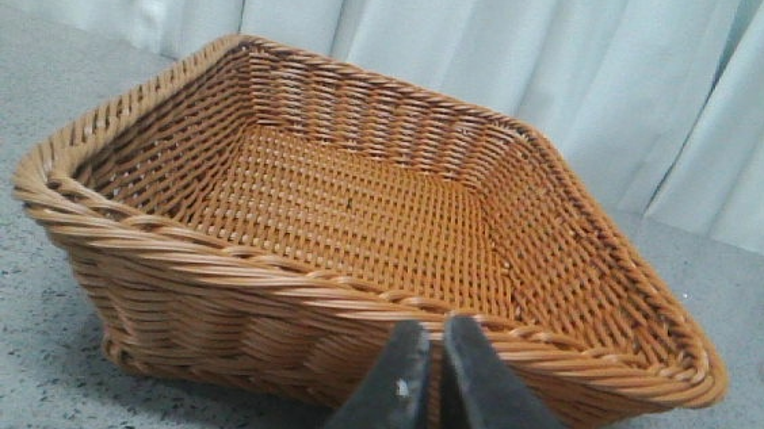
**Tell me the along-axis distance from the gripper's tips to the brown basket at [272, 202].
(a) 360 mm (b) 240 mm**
(b)

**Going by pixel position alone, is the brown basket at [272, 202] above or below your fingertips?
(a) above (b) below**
(a)

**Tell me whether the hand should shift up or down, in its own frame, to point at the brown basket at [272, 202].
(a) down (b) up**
(a)

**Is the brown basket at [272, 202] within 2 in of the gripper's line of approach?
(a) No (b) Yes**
(a)

